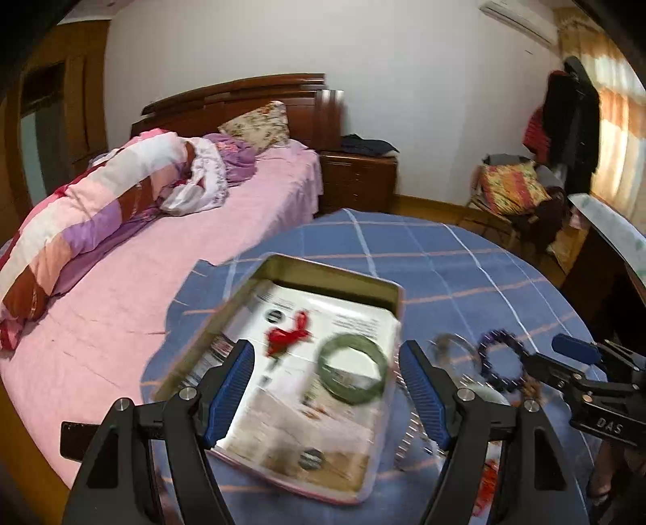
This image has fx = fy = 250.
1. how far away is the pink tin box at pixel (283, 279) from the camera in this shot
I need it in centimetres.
28.4 cm
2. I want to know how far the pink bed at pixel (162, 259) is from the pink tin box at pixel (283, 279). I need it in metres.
0.487 m
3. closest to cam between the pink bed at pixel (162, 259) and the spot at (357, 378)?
The spot at (357, 378)
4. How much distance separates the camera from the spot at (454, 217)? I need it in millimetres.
1915 mm
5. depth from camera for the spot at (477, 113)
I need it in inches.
56.3 in
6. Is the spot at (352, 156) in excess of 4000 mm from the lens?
No
